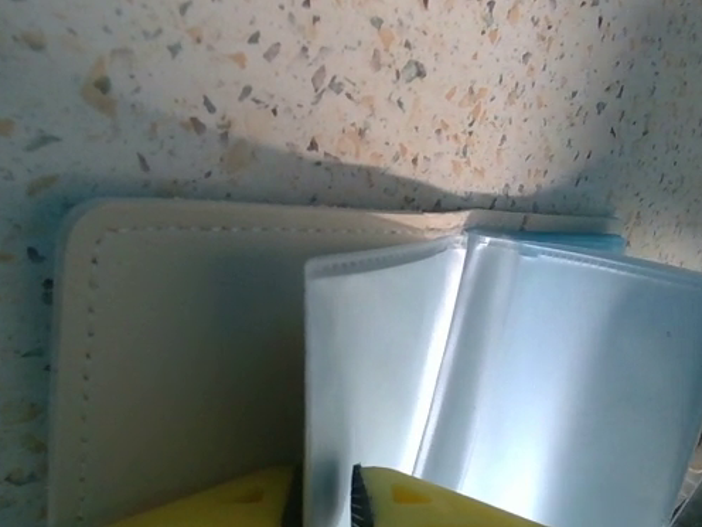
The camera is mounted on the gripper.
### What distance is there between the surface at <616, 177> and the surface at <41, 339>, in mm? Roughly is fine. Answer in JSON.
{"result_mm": 154}

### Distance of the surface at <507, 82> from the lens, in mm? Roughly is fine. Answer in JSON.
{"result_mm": 116}

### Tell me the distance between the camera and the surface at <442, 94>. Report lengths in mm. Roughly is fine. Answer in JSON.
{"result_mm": 104}

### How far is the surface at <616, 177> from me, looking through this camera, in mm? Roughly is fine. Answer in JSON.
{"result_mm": 163}

